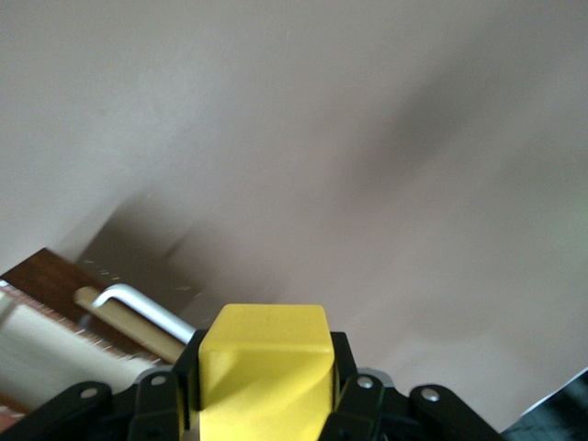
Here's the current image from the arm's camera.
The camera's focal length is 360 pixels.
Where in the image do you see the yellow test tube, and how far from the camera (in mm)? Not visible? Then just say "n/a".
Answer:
n/a
Based on this photo, what's the distance between pixel [209, 366] and pixel [520, 358]? Reply in plain English.
Answer:
The distance of pixel [209, 366] from pixel [520, 358] is about 698 mm.
Is there a yellow block in this image?
Answer:
yes
is pixel [306, 292] more distant from the lens than pixel [457, 88]
Answer:
yes
